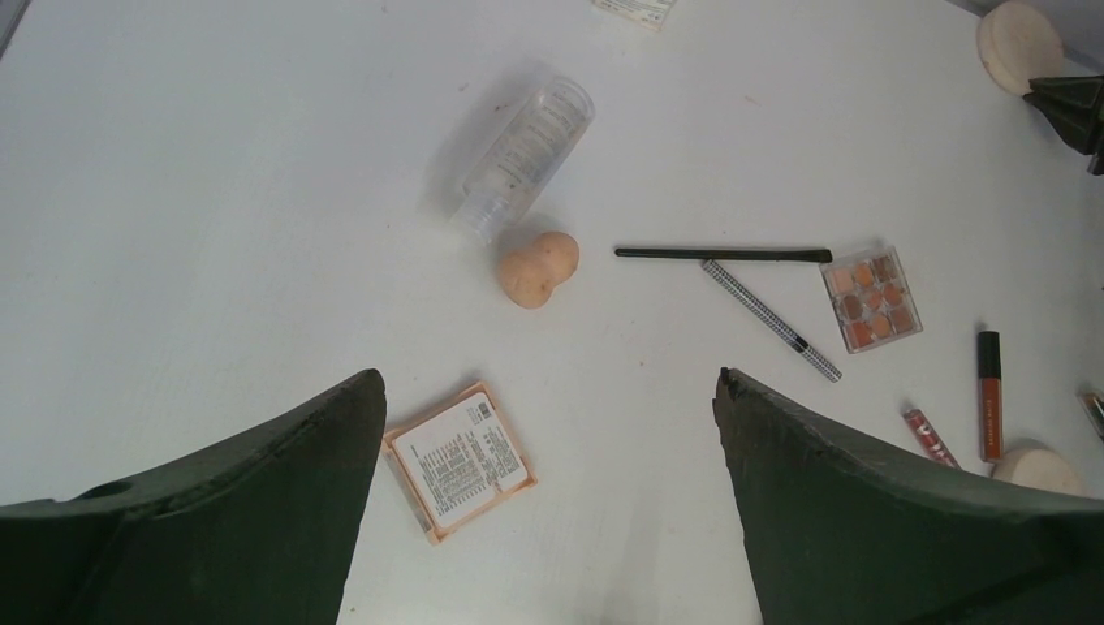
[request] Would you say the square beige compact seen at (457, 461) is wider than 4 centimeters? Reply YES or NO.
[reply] YES
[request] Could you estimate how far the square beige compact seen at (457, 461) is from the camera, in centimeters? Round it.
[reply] The square beige compact seen at (457, 461) sits about 32 centimeters away.
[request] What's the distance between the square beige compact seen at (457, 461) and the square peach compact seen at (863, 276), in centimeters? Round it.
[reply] approx 33 centimeters
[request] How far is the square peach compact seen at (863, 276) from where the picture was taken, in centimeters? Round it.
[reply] Around 42 centimeters.
